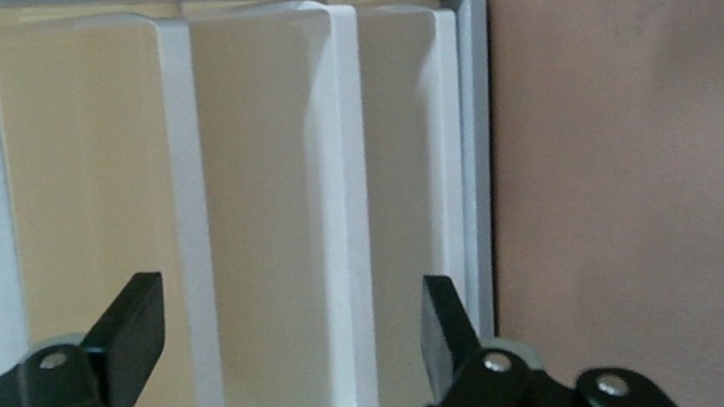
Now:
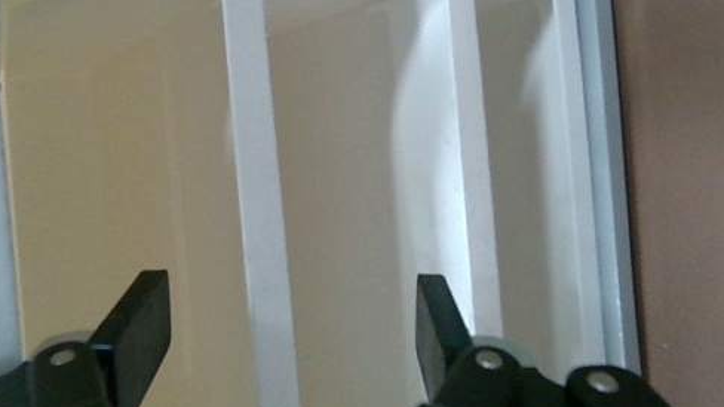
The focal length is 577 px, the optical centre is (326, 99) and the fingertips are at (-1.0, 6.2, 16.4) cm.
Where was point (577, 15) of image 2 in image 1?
[457, 33]
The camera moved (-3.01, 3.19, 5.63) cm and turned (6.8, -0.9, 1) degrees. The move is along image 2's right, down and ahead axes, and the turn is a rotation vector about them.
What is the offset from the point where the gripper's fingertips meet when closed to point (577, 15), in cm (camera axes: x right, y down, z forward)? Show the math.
In image 1: (457, 33)
Lens distortion: small
Corrected for the turn = (457, 33) rotated by (-6.8, 0.9, -1) degrees = (465, 99)
Shift in x = 465 - 577 = -112 px
Pixels from centre = 465 - 326 = 139 px
Depth = (focal length * move right - pixels from centre * move ahead) / shift = (577 * (-3.01) - 139 * 5.63) / (-112) = (-1736.77 - 782.57) / (-112) = -2519.34 / (-112) = 22.5 cm
Right of the camera = (x - centre x) * depth / focal length = (577 - 326) * 22.5 / 577 = 9.8 cm
Down from the camera = (y - centre y) * depth / focal length = (15 - 99) * 22.5 / 577 = -3.3 cm
Offset = (right, down, depth) - fingertips = (9.8, -3.3, 22.5) - (-1.0, 6.2, 16.4) = (10.8, -9.5, 6.1) cm
Between the fingers? no
